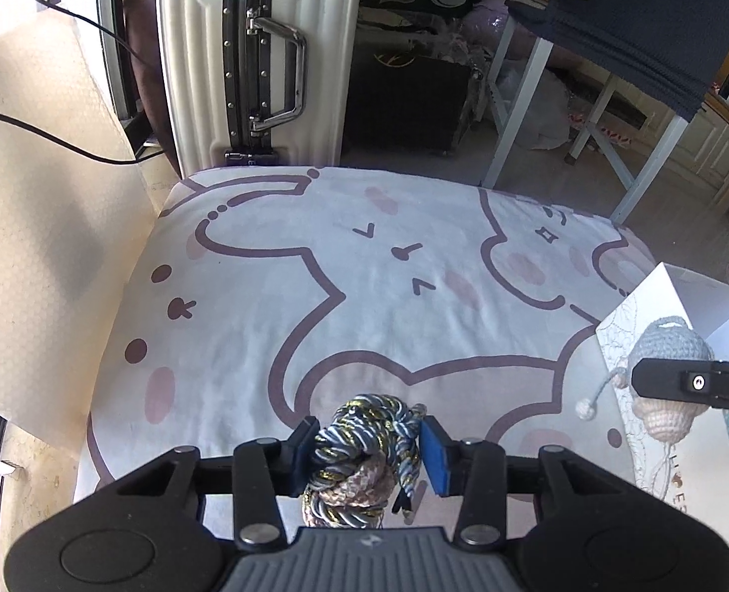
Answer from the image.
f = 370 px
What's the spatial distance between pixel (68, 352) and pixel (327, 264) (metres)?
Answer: 0.259
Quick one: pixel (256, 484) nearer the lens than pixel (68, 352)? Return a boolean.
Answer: True
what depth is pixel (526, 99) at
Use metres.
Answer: 0.577
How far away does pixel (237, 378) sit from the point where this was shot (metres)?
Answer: 0.276
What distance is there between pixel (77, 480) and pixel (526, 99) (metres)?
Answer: 0.821
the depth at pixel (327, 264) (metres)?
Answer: 0.357
